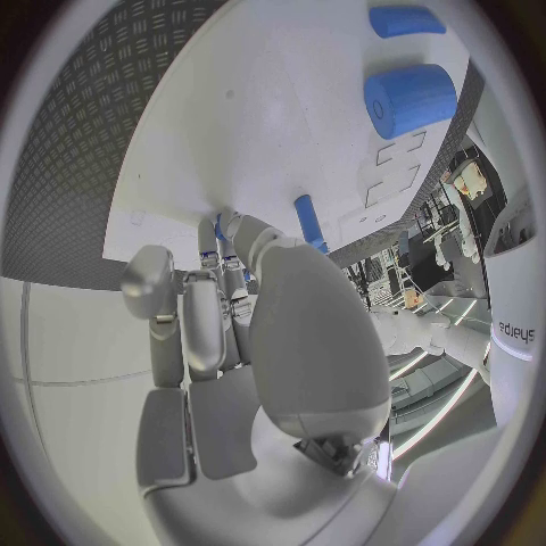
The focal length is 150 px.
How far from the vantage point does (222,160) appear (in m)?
0.091

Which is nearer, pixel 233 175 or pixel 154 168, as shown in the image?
pixel 154 168

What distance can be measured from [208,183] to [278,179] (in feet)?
0.185

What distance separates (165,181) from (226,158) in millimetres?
47

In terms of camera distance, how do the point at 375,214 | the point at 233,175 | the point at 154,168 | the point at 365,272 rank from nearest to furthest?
the point at 154,168 < the point at 233,175 < the point at 375,214 < the point at 365,272

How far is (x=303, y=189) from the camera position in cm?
13.7

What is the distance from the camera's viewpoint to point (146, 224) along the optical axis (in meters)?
0.117

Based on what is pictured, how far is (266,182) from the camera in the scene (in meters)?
0.120

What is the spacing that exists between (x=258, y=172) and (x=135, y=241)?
14.4 centimetres

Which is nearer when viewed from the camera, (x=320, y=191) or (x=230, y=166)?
(x=230, y=166)

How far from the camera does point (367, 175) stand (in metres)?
0.120

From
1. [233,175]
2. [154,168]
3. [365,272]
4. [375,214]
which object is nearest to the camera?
[154,168]

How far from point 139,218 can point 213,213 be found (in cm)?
7.2

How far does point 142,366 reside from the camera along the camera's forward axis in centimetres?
76.7

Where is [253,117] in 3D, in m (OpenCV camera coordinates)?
(-0.008, -0.072, 0.071)

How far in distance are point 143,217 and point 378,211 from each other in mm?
314

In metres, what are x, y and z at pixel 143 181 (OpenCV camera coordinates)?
(-0.088, -0.052, 0.081)

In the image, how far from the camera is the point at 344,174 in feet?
0.423

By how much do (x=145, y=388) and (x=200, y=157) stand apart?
4.172ft

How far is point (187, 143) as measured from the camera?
0.073 metres

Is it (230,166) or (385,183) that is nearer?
(230,166)

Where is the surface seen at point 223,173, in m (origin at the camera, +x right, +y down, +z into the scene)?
(-0.032, -0.058, 0.101)

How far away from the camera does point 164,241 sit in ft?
0.485
